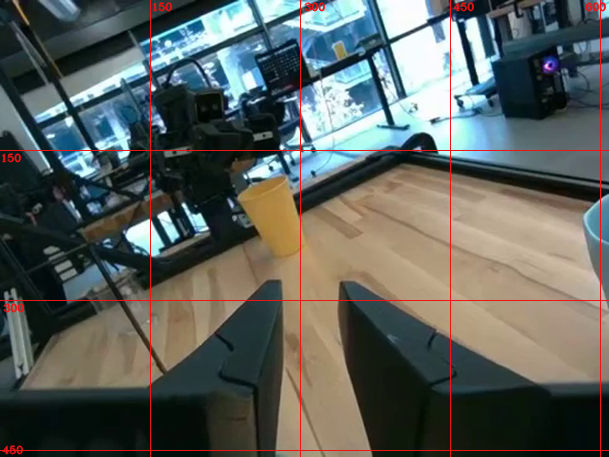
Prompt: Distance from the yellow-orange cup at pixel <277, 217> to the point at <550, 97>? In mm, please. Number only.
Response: 3435

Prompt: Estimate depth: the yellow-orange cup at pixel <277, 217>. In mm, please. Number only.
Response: 608

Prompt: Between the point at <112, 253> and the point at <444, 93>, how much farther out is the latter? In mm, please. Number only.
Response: 3860

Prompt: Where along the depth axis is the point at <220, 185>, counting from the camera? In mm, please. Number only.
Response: 720

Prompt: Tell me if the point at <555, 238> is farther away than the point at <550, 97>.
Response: No

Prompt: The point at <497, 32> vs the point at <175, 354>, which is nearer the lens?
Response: point at <175, 354>

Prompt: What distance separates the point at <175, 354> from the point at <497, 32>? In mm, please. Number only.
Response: 4144

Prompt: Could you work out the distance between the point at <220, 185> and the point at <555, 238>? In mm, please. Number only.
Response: 502

